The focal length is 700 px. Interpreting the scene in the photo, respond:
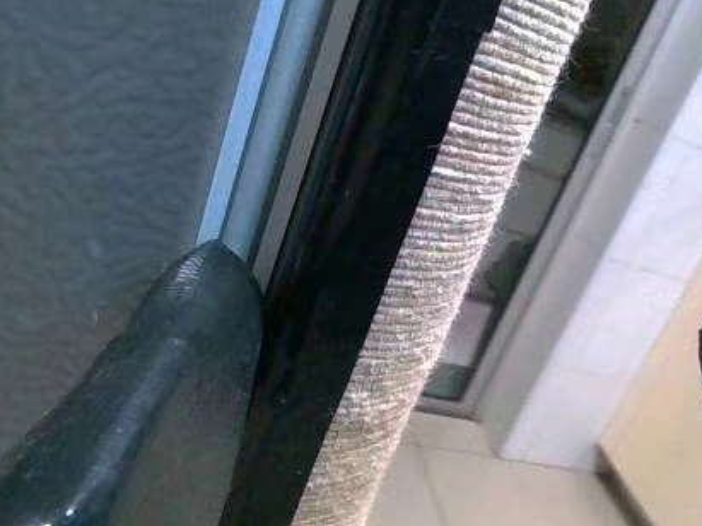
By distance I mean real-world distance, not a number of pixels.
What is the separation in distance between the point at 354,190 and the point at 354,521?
61 mm

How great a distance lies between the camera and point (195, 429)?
7.5cm

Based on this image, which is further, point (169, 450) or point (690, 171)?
point (690, 171)

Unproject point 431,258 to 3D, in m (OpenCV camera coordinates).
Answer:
(0.011, 0.000, 0.094)

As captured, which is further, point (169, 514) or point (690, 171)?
point (690, 171)

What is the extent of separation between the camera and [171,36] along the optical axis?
0.285ft

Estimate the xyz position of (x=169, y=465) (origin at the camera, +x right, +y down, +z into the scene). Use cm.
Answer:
(-1.7, 1.9, 6.9)

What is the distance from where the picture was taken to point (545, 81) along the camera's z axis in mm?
86

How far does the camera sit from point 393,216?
0.294ft

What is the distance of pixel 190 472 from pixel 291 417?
0.088 ft

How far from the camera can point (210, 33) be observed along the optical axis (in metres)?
0.087

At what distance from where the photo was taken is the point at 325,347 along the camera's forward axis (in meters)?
0.098

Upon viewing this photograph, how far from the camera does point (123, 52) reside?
0.086 meters

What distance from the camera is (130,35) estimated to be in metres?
0.086

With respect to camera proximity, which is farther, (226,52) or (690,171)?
(690,171)

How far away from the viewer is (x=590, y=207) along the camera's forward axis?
1157 millimetres

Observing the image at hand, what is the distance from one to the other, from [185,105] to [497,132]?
3.9 centimetres

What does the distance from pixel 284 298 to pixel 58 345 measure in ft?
0.113

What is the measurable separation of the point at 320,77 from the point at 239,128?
0.039 ft

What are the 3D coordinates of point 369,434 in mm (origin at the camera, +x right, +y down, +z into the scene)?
(3, 26, 108)

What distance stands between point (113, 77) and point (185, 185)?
15 millimetres

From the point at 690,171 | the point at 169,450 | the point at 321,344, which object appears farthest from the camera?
the point at 690,171

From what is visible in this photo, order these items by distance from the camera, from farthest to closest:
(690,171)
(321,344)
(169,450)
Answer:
(690,171)
(321,344)
(169,450)
